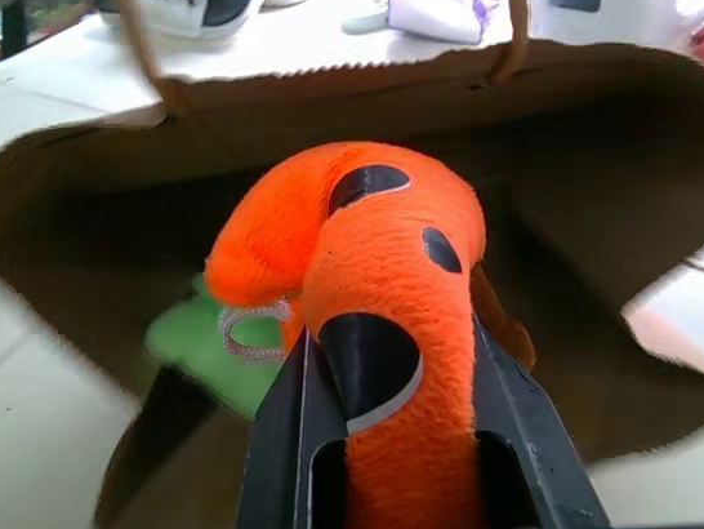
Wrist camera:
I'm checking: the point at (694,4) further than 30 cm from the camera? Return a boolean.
True

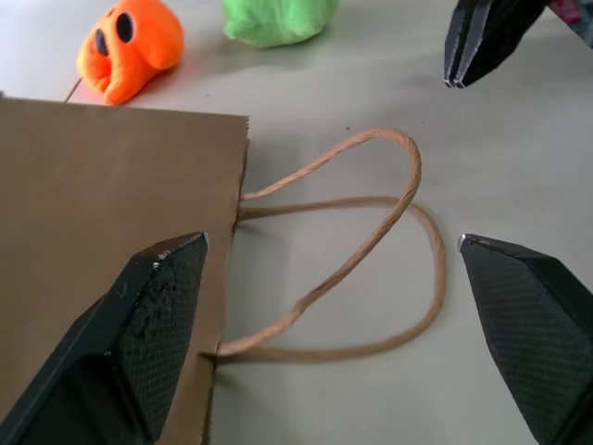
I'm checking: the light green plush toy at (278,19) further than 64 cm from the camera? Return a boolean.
False

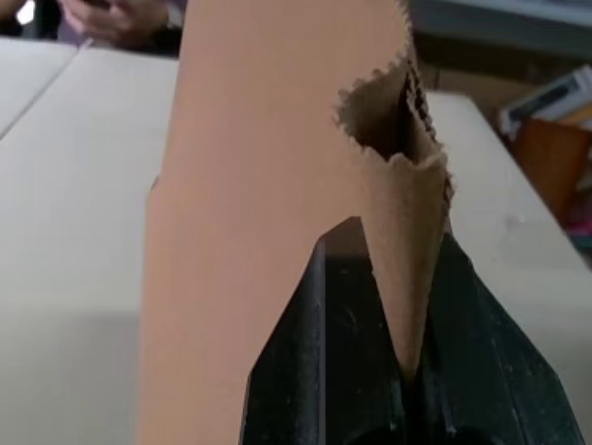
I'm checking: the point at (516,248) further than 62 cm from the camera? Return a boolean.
False

